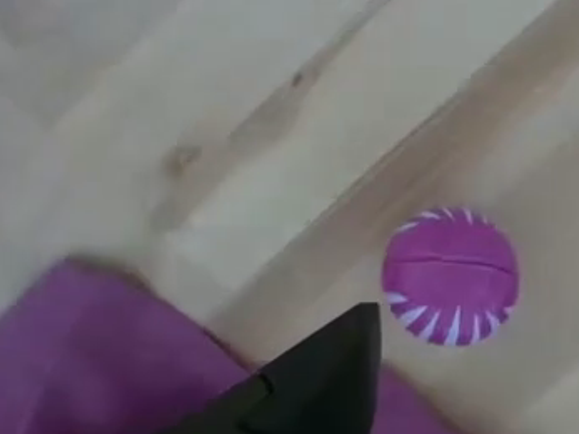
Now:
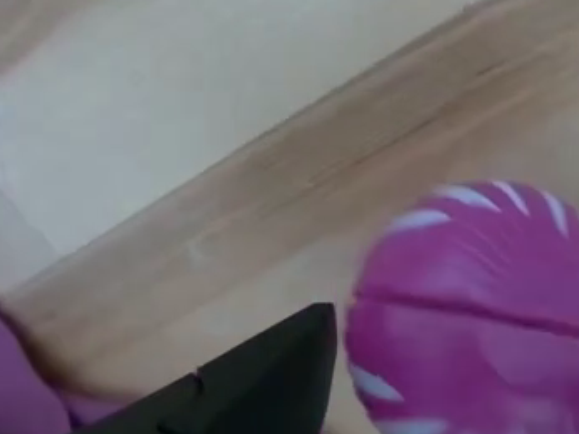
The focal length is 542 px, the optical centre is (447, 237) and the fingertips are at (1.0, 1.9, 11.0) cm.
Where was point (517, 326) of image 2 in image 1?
[455, 263]
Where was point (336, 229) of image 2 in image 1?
[368, 251]
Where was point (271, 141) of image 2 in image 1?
[332, 209]
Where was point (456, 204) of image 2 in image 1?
[423, 218]
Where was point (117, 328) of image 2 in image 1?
[265, 326]
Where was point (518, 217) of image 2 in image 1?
[450, 221]
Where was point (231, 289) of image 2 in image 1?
[321, 292]
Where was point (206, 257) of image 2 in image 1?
[305, 277]
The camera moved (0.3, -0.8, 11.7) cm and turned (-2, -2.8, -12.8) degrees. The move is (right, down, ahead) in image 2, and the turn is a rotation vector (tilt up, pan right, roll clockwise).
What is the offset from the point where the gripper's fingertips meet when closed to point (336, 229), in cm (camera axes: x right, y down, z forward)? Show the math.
In image 1: (368, 251)
Lens distortion: small
Without the rotation = (368, 251) rotated by (2, 2.8, 12.8) degrees = (396, 217)
Disparity in x = 396 - 336 = 60 px
Pixels from centre = 396 - 447 = -51 px
Depth = (focal length * move right - pixels from centre * move ahead) / disparity = (542 * 0.3 - (-51) * 11.7) / 60 = (162.6 - (-596.7)) / 60 = 759.3 / 60 = 12.7 cm
Right of the camera = (x - centre x) * depth / focal length = (336 - 447) * 12.7 / 542 = -2.6 cm
Down from the camera = (y - centre y) * depth / focal length = (229 - 237) * 12.7 / 542 = -0.2 cm
Offset = (right, down, depth) - fingertips = (-2.6, -0.2, 12.7) - (1.0, 1.9, 11.0) = (-3.6, -2.1, 1.7) cm
Would the fingertips close on that exact spot? no
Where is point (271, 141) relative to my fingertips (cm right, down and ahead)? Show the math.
In image 1: (332, 209)
Lens distortion: small
Without the rotation = (332, 209) rotated by (2, 2.8, 12.8) degrees = (370, 169)
Disparity in x = 370 - 271 = 99 px
Pixels from centre = 370 - 447 = -77 px
Depth = (focal length * move right - pixels from centre * move ahead) / disparity = (542 * 0.3 - (-77) * 11.7) / 99 = (162.6 - (-900.9)) / 99 = 1063.5 / 99 = 10.7 cm
Right of the camera = (x - centre x) * depth / focal length = (271 - 447) * 10.7 / 542 = -3.5 cm
Down from the camera = (y - centre y) * depth / focal length = (141 - 237) * 10.7 / 542 = -1.9 cm
Offset = (right, down, depth) - fingertips = (-3.5, -1.9, 10.7) - (1.0, 1.9, 11.0) = (-4.5, -3.8, -0.3) cm
Would the fingertips close on that exact spot? no
